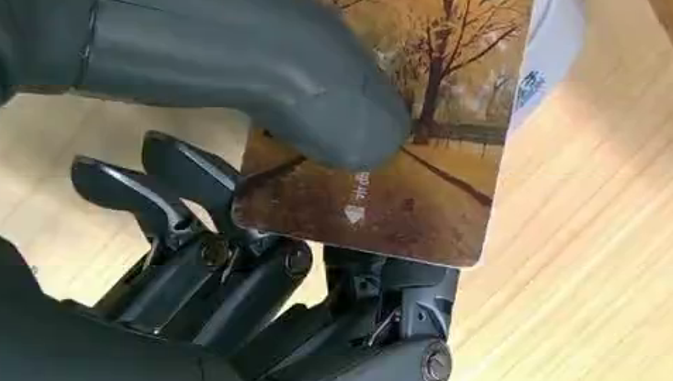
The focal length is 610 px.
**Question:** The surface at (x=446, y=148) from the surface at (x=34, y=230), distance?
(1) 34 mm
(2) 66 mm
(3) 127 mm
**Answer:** 3

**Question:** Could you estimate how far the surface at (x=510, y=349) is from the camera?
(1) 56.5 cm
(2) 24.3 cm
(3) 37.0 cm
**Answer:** 2

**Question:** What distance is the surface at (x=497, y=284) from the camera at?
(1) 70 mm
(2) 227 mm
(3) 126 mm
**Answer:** 2

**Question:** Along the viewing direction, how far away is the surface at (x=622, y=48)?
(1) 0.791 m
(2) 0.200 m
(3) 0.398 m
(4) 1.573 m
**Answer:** 2

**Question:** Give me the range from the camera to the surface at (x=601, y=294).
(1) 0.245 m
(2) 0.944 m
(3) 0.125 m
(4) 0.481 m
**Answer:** 1

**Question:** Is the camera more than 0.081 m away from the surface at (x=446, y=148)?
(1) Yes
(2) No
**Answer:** 1

